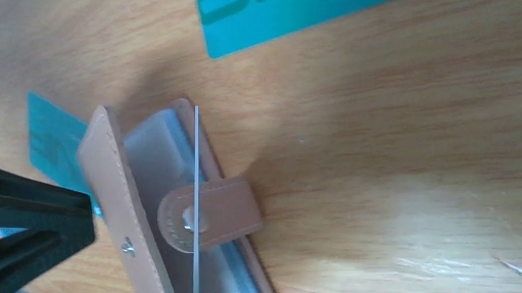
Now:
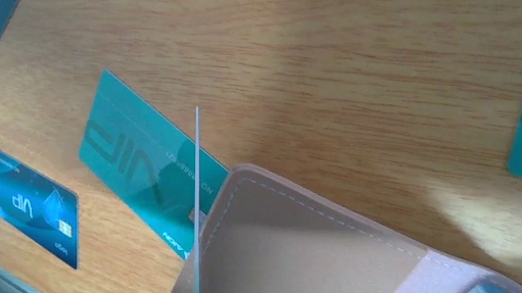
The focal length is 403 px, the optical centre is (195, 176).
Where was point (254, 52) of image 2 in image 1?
[87, 43]
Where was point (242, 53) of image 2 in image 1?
[83, 46]
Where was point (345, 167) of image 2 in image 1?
[147, 98]
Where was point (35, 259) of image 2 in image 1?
hidden
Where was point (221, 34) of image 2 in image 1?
[71, 39]
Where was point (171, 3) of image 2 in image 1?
[46, 31]
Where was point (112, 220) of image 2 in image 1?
hidden
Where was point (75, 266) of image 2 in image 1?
hidden
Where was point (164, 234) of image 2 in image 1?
hidden
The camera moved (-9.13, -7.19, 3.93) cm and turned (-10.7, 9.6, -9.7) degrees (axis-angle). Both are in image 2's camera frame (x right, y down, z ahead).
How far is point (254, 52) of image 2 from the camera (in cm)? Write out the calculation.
Match in image 1: (87, 43)
Lens distortion: small
Without the rotation = (87, 43) rotated by (10.7, -9.6, 9.7) degrees = (32, -84)
Disparity in x = 32 - 254 = -222 px
Pixels from centre = 32 - 195 = -163 px
Depth = (focal length * move right - pixels from centre * move ahead) / disparity = (403 * (-9.13) - (-163) * 3.93) / (-222) = (-3679.39 - (-640.59)) / (-222) = -3038.8 / (-222) = 13.7 cm
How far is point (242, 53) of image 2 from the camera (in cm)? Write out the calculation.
Match in image 1: (83, 46)
Lens distortion: small
Without the rotation = (83, 46) rotated by (10.7, -9.6, 9.7) degrees = (27, -82)
Disparity in x = 27 - 242 = -215 px
Pixels from centre = 27 - 195 = -168 px
Depth = (focal length * move right - pixels from centre * move ahead) / disparity = (403 * (-9.13) - (-168) * 3.93) / (-215) = (-3679.39 - (-660.24)) / (-215) = -3019.15 / (-215) = 14.0 cm
